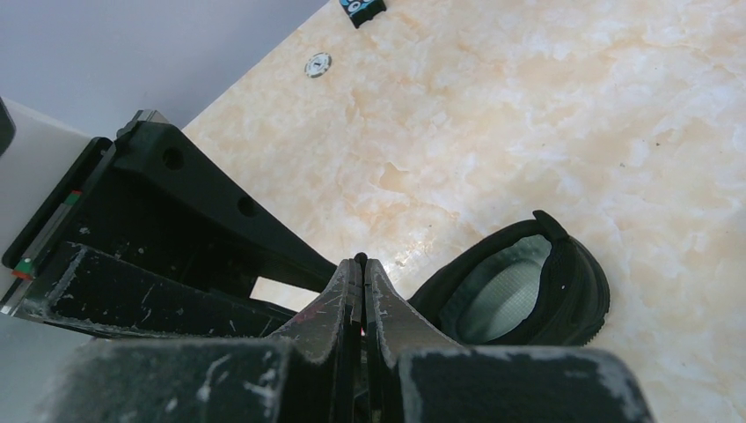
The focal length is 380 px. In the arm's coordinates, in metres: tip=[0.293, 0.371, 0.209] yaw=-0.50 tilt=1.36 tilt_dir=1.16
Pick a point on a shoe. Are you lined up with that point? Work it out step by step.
Shoe: at (519, 294)
Spot straight below the gripper: (460, 339)
Error right in the picture ≈ 0.053 m
Error up in the picture ≈ 0.018 m
Picture right, in the arm's axes = (cos(yaw), sin(yaw)) = (cos(-0.50), sin(-0.50)) = (0.878, -0.479)
Picture up, in the arm's axes = (-sin(yaw), cos(yaw)) = (0.479, 0.878)
Move = error right · picture right + error up · picture up = 0.053 · (0.878, -0.479) + 0.018 · (0.479, 0.878) = (0.055, -0.010) m
New position = tip + move = (0.293, 0.371) + (0.055, -0.010) = (0.348, 0.361) m
Distance to move = √(0.055² + (-0.010)²) = 0.056 m
Lined up (within 0.02 m)? 0.056 ≥ 0.02, so no
